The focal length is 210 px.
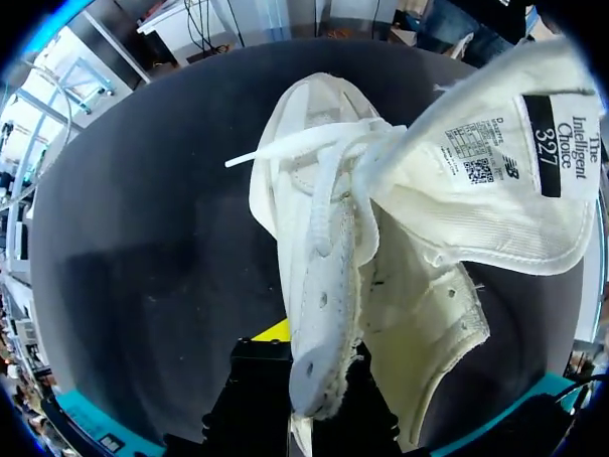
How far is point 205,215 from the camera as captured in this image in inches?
7.71

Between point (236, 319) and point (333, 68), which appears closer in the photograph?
point (236, 319)

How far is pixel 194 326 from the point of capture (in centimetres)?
18.0

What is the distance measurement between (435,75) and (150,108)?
439mm

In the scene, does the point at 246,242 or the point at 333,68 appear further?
the point at 333,68

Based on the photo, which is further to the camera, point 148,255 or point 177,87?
point 177,87

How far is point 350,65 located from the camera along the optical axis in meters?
0.218

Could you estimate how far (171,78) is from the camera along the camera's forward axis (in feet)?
0.768

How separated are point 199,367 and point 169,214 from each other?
0.559 ft

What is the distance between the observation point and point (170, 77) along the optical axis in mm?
235

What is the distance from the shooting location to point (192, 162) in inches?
8.11

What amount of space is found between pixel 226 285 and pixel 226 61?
1.016 ft

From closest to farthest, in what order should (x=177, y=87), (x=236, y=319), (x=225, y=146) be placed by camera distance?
(x=236, y=319) → (x=225, y=146) → (x=177, y=87)

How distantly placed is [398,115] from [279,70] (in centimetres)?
15.9

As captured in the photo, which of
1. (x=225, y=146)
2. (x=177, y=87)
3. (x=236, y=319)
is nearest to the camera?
(x=236, y=319)

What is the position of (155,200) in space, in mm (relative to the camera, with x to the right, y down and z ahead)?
(-172, -34, 202)

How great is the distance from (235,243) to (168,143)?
162 millimetres

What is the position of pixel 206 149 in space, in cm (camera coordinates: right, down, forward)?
(-10.8, -8.8, 20.7)

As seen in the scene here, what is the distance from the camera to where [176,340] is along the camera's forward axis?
7.00 inches

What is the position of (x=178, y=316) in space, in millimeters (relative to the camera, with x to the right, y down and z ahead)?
(-132, 91, 182)

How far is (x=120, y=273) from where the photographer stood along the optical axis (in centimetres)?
19.2

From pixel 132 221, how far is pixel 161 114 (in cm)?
15.8

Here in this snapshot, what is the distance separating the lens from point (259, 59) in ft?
0.744
